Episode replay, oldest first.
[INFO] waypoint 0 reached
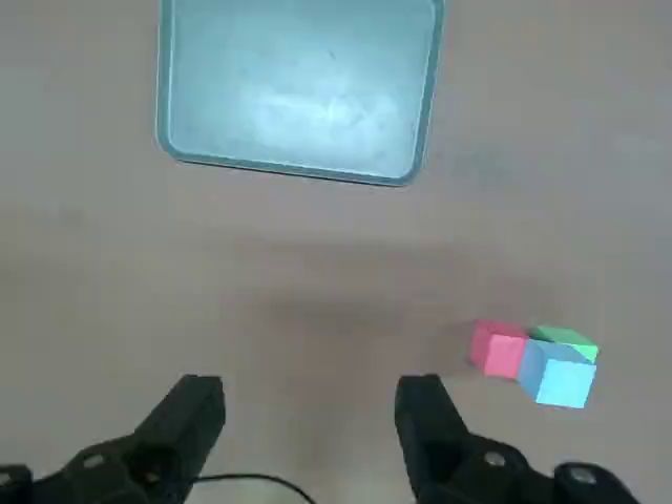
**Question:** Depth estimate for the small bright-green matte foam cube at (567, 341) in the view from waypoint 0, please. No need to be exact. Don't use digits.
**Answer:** Fifty-five centimetres

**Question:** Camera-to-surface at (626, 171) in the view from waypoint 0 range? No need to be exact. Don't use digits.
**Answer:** Fifty-six centimetres

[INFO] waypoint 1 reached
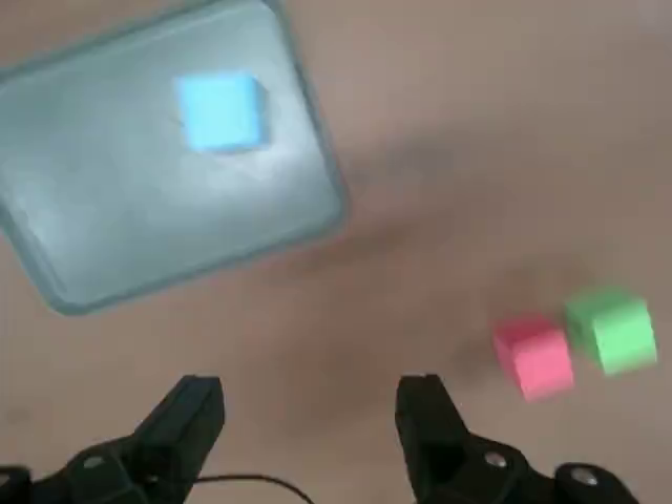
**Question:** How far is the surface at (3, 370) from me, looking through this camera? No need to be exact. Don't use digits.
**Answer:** Forty-seven centimetres

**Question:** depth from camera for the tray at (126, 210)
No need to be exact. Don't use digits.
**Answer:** Forty-three centimetres

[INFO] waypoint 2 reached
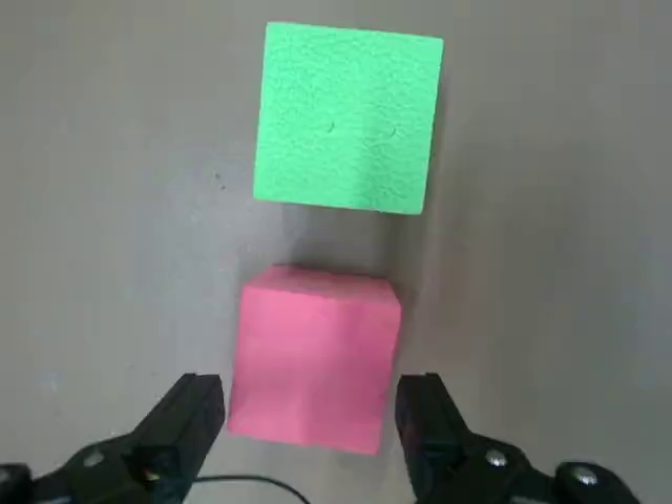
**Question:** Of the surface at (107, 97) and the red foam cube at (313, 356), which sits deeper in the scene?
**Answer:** The surface at (107, 97)

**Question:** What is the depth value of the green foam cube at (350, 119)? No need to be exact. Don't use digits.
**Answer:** Fourteen centimetres

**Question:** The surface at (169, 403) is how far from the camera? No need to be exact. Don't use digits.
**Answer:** Eleven centimetres

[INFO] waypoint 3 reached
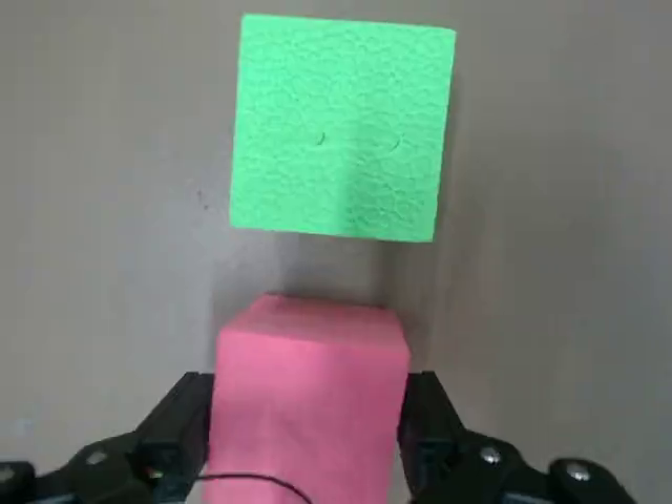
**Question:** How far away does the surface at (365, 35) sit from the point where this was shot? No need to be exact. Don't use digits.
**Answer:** Eleven centimetres

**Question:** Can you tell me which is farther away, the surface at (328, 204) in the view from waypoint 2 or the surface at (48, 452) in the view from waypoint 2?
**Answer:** The surface at (48, 452) in the view from waypoint 2

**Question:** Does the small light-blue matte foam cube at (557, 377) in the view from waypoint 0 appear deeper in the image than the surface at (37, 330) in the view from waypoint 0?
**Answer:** No

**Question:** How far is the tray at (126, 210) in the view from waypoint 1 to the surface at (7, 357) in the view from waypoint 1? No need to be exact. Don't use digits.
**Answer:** Twenty-three centimetres

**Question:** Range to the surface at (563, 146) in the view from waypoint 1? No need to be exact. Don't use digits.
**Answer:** Forty-three centimetres

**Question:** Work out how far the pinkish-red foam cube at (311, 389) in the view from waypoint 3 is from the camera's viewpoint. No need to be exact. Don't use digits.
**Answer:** Twelve centimetres

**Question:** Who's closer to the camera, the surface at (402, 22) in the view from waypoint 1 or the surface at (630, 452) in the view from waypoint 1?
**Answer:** The surface at (402, 22) in the view from waypoint 1

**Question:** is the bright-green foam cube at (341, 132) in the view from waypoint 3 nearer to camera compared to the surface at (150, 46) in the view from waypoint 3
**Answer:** Yes

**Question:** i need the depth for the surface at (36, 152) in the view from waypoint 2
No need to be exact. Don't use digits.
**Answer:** Twenty centimetres

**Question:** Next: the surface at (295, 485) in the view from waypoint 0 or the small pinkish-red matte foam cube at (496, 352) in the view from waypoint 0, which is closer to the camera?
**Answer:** The small pinkish-red matte foam cube at (496, 352) in the view from waypoint 0

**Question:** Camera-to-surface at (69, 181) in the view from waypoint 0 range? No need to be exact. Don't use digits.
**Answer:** Fifty-four centimetres

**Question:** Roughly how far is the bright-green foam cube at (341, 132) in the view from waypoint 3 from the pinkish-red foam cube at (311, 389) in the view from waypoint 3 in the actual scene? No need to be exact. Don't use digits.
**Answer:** Eight centimetres

